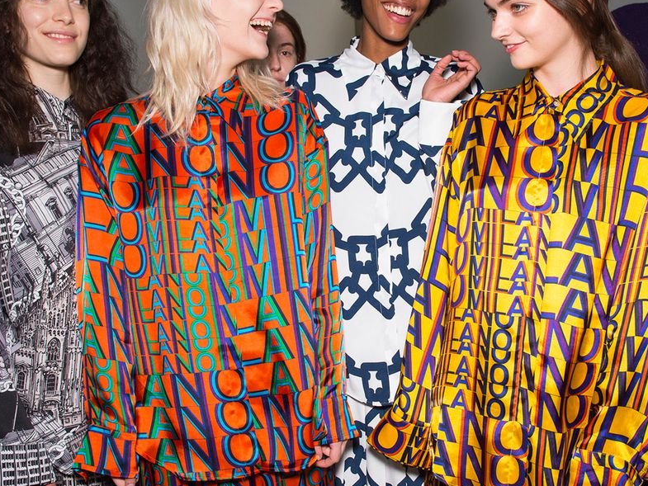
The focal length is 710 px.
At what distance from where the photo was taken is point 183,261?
1.47 metres

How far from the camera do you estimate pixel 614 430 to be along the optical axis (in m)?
1.32

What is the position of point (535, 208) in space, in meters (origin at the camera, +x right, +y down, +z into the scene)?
(0.43, -0.07, 1.40)

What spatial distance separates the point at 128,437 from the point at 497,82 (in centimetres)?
380

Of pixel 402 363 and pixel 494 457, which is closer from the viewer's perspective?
pixel 494 457

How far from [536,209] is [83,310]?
940mm

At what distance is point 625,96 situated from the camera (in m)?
1.41

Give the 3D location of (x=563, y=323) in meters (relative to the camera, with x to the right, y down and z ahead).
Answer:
(0.48, 0.16, 1.38)

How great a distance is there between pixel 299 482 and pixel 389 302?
459mm

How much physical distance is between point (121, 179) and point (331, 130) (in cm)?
53

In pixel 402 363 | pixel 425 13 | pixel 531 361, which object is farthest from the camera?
pixel 425 13

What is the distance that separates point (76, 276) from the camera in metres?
1.54

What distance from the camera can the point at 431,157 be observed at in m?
1.68

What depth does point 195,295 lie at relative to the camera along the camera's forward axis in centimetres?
147

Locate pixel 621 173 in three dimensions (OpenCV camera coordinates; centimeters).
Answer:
(59, -14, 134)

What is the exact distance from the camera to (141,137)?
4.94 feet

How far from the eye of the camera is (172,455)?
58.0 inches

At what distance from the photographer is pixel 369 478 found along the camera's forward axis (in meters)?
1.75

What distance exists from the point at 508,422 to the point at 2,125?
126 cm

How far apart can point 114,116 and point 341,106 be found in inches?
21.5

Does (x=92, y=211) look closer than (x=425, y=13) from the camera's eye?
Yes

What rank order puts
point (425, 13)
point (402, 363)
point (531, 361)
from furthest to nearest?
point (425, 13) → point (402, 363) → point (531, 361)
